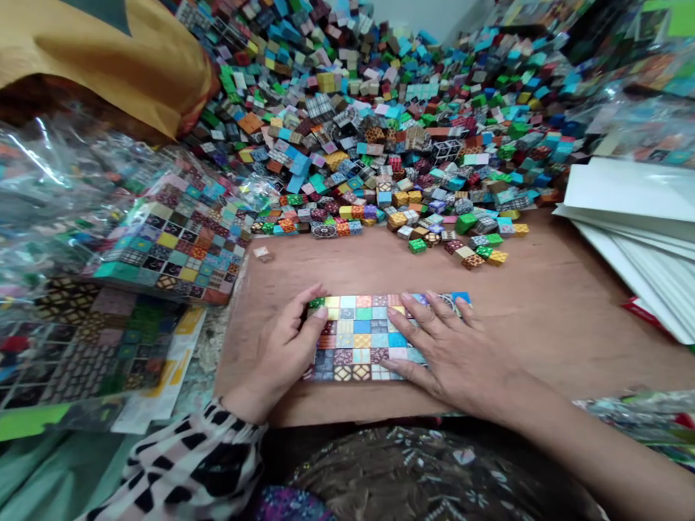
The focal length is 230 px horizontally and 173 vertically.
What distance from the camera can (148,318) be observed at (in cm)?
30.3

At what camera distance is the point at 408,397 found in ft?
0.779

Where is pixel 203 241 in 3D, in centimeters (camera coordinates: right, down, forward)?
(-19.1, -3.2, 32.6)

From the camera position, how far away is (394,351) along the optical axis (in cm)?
25.1

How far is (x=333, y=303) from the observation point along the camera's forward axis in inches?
11.68

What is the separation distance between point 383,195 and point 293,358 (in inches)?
12.53

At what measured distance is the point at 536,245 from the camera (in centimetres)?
32.8

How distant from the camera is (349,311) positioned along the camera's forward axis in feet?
0.938

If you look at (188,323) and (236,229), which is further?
(236,229)

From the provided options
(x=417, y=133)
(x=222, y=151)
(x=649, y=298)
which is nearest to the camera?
(x=649, y=298)

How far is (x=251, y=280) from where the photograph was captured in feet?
1.198

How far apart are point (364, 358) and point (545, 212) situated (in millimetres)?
415

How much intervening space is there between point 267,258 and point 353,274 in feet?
0.471

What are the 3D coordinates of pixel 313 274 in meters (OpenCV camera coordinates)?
(-0.050, 0.028, 0.355)

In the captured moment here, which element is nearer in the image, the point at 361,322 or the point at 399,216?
the point at 361,322

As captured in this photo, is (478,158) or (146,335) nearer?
(146,335)

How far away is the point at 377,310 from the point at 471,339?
0.359 ft

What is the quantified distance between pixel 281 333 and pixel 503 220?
37.3cm

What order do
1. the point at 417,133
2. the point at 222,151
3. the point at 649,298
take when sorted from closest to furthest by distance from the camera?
the point at 649,298 < the point at 417,133 < the point at 222,151

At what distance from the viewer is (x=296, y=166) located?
15.55 inches

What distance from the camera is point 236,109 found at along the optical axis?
499 millimetres

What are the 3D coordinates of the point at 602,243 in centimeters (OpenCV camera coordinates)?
(34.8, -3.0, 28.6)

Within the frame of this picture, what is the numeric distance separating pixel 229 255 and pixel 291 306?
0.579ft
